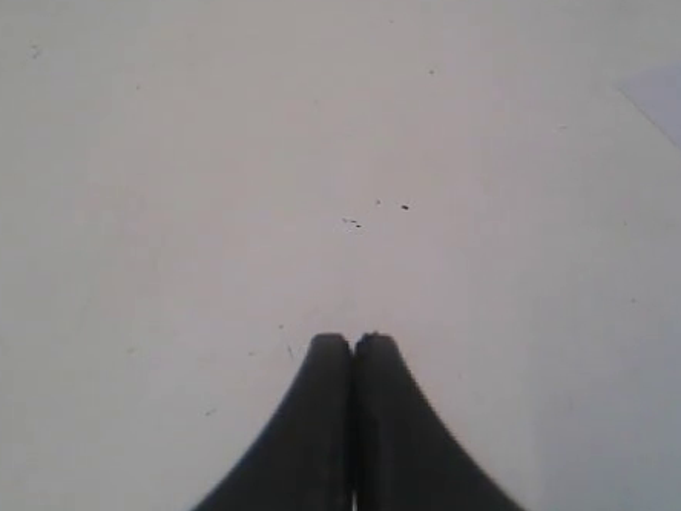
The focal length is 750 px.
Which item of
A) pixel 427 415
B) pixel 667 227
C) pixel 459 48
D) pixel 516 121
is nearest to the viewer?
pixel 427 415

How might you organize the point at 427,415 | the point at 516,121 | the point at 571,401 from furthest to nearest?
the point at 516,121
the point at 571,401
the point at 427,415

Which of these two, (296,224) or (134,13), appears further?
(134,13)

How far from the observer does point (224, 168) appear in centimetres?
35.8

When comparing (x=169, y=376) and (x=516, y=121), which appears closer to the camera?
(x=169, y=376)

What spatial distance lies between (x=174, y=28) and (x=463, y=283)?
272mm

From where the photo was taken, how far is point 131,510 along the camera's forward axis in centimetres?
25.0

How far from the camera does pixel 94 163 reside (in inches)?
14.72

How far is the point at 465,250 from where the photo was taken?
0.302 meters

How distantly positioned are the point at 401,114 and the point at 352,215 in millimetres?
73

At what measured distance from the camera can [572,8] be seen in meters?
0.415

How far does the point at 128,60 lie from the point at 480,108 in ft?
0.699

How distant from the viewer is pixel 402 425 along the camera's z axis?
0.090 metres

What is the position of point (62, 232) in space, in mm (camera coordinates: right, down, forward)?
(-125, -11, 342)

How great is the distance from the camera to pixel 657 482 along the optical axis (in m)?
0.231

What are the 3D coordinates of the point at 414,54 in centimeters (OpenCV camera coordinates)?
(4.1, -10.9, 40.4)

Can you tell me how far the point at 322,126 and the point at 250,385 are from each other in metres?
0.148

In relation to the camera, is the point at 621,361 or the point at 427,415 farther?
the point at 621,361

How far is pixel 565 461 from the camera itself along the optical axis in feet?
0.783

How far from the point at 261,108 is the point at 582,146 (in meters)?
0.161

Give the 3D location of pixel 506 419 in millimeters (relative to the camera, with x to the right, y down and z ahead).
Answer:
(54, 52, 250)

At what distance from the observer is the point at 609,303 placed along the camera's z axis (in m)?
0.276

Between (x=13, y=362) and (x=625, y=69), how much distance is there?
0.306 meters
